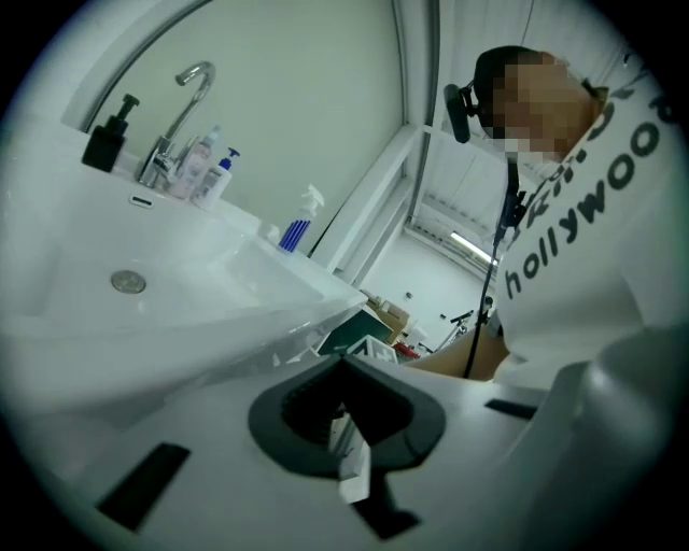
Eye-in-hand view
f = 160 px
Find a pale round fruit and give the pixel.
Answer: I don't see the pale round fruit anywhere in the frame.
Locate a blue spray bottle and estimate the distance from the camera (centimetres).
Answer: x=299, y=221, 52.0 centimeters
